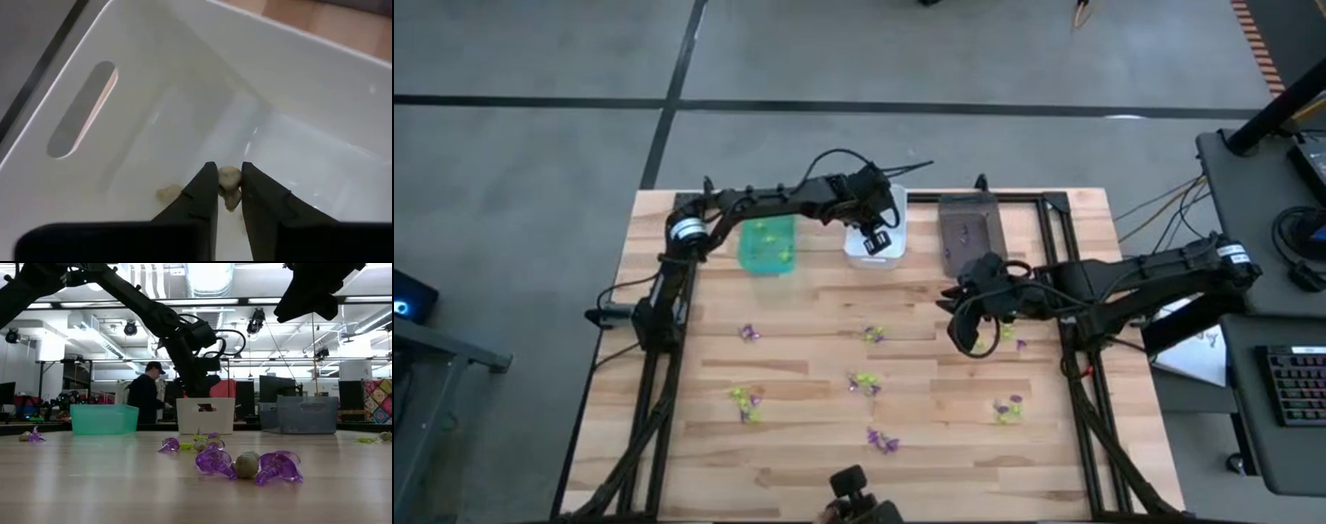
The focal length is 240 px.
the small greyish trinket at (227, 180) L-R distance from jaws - 0.2 centimetres to the left
